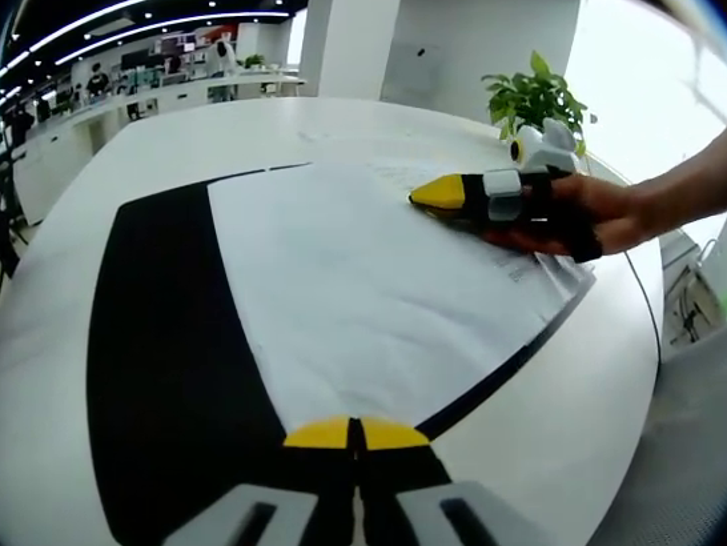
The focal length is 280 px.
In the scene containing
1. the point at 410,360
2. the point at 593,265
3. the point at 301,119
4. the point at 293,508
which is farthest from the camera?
the point at 301,119

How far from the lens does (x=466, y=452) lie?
11.4cm

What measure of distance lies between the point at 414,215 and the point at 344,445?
8.71 inches

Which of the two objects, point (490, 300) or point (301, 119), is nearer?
point (490, 300)

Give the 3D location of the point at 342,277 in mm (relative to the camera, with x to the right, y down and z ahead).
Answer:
(-14, 3, 186)

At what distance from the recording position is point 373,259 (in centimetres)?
20.4

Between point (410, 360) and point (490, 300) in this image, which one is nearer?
point (410, 360)

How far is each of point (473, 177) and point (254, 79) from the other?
8.296ft

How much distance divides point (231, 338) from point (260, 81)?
2387 mm

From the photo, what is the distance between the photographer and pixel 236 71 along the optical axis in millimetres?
2238

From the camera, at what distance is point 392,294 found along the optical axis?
7.09 inches

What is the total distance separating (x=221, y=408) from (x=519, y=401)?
167mm

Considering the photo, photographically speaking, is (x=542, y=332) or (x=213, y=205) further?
(x=213, y=205)

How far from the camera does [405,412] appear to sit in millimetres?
124

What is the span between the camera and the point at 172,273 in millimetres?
165

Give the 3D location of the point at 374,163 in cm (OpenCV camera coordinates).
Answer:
(1.6, -14.6, 35.2)

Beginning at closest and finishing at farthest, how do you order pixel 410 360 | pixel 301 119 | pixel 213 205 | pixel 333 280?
pixel 410 360
pixel 333 280
pixel 213 205
pixel 301 119

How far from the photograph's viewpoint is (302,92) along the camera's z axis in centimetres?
251.2

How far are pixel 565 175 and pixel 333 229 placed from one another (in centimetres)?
22.3

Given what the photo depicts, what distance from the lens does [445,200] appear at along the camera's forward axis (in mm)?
231

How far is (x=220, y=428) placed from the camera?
103 millimetres

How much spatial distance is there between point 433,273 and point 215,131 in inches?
19.68

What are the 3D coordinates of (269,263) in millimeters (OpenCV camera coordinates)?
(-65, -7, 188)
